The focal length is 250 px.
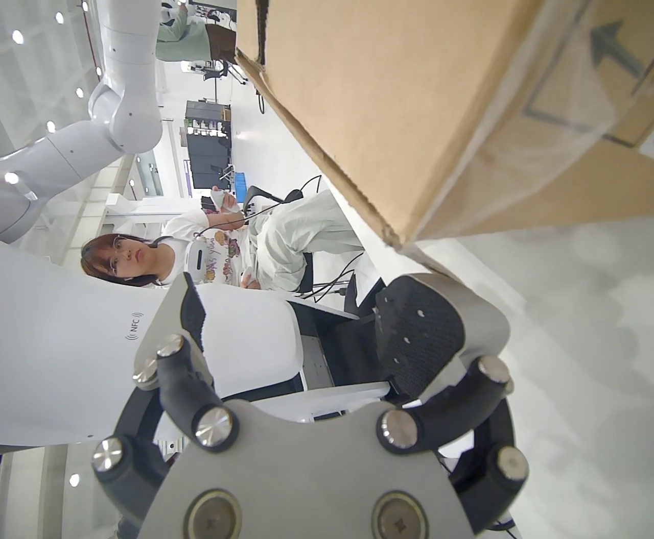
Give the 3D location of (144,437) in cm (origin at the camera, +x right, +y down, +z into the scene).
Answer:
(-5.0, 5.1, 6.6)

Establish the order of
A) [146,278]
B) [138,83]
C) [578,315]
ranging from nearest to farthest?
[578,315] → [138,83] → [146,278]

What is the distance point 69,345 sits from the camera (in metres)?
0.257

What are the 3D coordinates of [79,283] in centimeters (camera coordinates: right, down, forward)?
(-31.2, 3.0, 30.7)

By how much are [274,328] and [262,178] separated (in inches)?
134.60

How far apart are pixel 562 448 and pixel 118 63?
0.698 meters

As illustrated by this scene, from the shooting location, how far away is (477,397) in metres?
0.066

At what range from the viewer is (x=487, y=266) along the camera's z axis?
0.188 m

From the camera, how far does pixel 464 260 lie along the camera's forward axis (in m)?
0.208

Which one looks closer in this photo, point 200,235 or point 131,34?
point 131,34

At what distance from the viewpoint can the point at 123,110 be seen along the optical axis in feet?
1.336

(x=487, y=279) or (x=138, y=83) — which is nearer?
(x=487, y=279)

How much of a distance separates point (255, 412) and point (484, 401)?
64mm

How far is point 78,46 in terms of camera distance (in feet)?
14.416

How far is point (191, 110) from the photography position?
195.17 inches

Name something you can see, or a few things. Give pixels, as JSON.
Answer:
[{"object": "box", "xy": [409, 102]}]

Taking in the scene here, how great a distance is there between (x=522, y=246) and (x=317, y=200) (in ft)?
1.968

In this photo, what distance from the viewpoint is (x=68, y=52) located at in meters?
4.196
